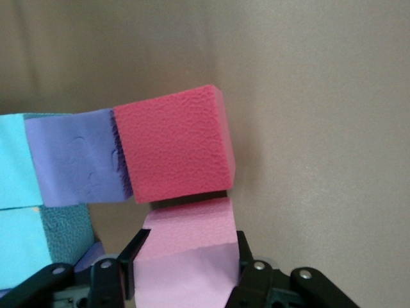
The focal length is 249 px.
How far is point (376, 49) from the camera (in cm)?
16.8
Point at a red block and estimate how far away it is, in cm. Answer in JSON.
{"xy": [175, 144], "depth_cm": 14.0}
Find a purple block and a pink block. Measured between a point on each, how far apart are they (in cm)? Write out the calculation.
Purple block: pixel (73, 156), depth: about 15.2 cm
Pink block: pixel (186, 256), depth: about 12.4 cm
Offset in the image plane: about 8.7 cm
Depth offset = 15.2 - 12.4 = 2.8 cm
Total distance = sqrt(offset in the image plane^2 + depth offset^2) = sqrt(8.7^2 + 2.8^2) = 9.1 cm
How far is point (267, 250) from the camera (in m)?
0.204
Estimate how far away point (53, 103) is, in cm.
21.1
